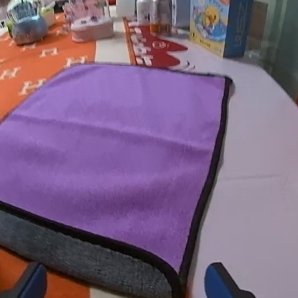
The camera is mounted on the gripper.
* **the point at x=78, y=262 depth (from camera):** 161 mm
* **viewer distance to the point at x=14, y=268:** 170 mm
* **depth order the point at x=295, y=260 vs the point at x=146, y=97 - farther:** the point at x=146, y=97
